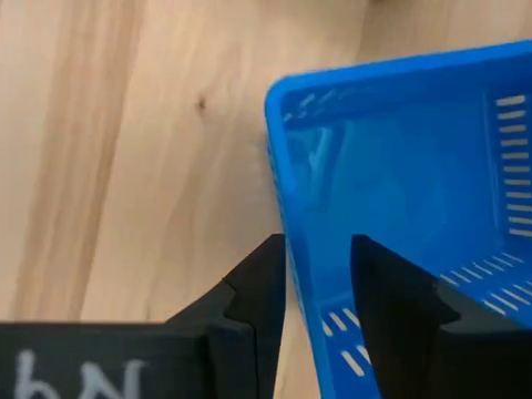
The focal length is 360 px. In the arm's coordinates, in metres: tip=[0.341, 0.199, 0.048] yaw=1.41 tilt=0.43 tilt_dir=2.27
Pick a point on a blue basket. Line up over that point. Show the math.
Blue basket: pixel (451, 154)
Going straight down, the gripper lands at: (267, 236)
Gap right in the picture ≈ 0.101 m
Gap up in the picture ≈ 0.040 m
Picture right, in the arm's axes = (cos(yaw), sin(yaw)) = (cos(1.41), sin(1.41)) = (0.160, 0.987)
Picture up, in the arm's axes = (-sin(yaw), cos(yaw)) = (-0.987, 0.160)
Move = gap right × picture right + gap up × picture up = 0.101 × (0.160, 0.987) + 0.040 × (-0.987, 0.160) = (-0.023, 0.106) m
Target = tip + move = (0.341, 0.199) + (-0.023, 0.106) = (0.318, 0.305) m
Length of the move = √((-0.023)² + 0.106²) = 0.108 m
Lined up already (within 0.02 m)? 0.108 ≥ 0.02, so no
